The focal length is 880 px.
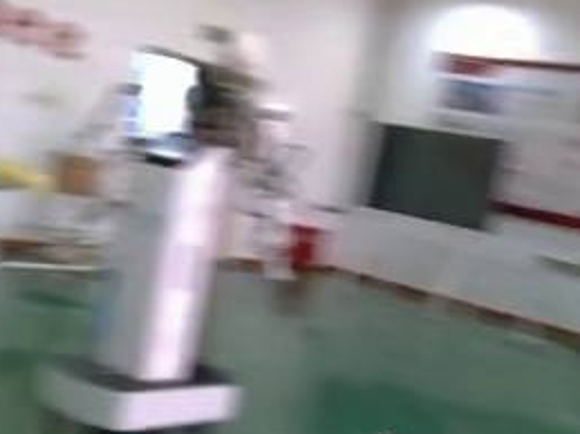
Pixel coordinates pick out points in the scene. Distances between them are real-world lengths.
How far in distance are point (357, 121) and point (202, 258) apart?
515.7 centimetres

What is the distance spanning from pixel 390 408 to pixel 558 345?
9.878 feet

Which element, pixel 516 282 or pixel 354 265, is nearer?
pixel 516 282

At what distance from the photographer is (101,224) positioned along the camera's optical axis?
6.198 metres

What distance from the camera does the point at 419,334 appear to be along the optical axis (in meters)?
6.459

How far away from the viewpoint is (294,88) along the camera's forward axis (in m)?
7.937

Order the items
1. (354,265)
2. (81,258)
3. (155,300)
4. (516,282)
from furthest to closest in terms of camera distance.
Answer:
(354,265), (516,282), (81,258), (155,300)

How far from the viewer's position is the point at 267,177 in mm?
3372

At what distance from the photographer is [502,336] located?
273.47 inches

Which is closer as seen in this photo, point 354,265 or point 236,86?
point 236,86

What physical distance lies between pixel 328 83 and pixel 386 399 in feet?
13.723

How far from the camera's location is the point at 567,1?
293.46 inches

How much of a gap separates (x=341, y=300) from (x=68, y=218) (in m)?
2.310

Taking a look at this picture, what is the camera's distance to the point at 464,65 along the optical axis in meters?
7.819

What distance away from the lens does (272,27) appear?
7.700 m

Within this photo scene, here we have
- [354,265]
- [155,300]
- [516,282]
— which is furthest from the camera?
[354,265]

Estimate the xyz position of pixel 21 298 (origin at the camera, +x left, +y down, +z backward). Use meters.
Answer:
(1.629, 0.499, -5.307)

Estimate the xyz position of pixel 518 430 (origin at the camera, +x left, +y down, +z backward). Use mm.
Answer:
(-1191, 1113, -4472)

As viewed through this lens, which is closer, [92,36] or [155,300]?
[155,300]

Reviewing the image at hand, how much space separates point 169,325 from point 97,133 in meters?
3.729

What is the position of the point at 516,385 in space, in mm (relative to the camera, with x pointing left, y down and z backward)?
(-1426, 1066, -5444)

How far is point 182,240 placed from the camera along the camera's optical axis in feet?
10.676

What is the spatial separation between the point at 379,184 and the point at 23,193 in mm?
3195
